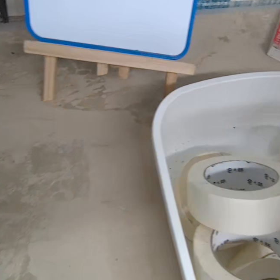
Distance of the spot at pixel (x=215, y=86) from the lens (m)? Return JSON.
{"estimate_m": 0.366}

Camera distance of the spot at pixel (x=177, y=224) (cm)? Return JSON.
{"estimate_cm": 27.2}

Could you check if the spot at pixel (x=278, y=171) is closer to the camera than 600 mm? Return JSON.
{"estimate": true}

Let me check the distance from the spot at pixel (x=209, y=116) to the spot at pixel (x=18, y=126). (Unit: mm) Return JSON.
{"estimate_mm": 264}

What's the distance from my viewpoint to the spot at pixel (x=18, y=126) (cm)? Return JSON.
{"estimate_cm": 41.3}

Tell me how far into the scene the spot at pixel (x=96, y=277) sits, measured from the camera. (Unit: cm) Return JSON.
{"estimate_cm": 32.7}

